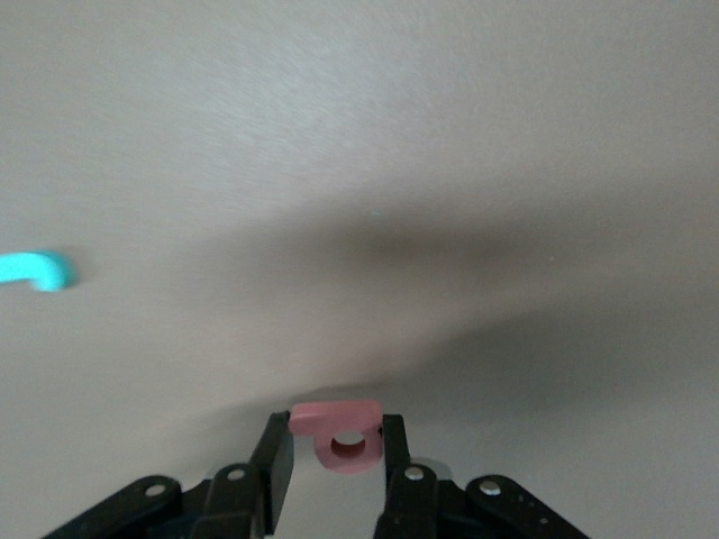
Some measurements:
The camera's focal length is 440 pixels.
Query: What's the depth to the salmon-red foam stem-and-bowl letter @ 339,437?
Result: 0.170 metres
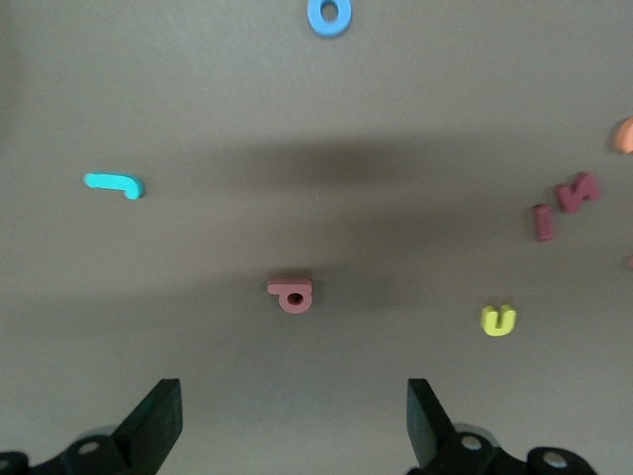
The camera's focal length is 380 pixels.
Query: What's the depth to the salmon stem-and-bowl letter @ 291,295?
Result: 0.287 metres
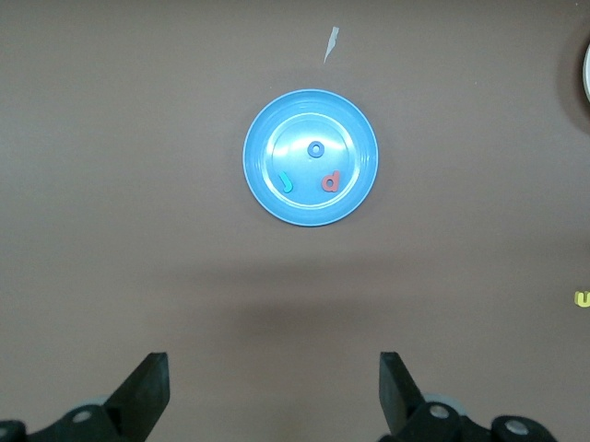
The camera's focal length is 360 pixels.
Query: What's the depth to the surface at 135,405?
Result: 0.119 metres
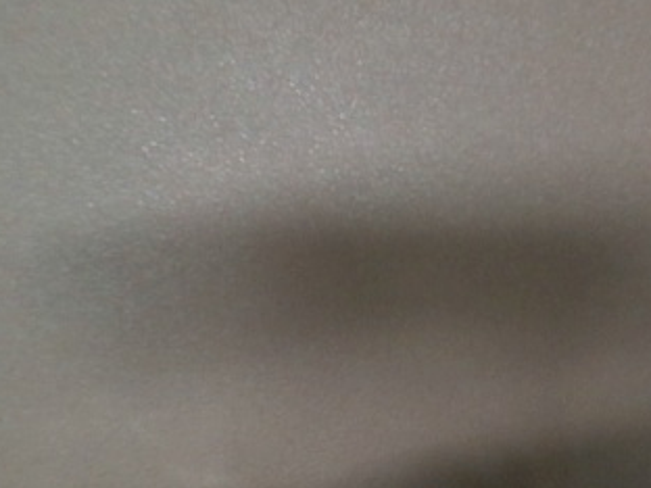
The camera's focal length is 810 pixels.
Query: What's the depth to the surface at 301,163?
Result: 0.156 metres
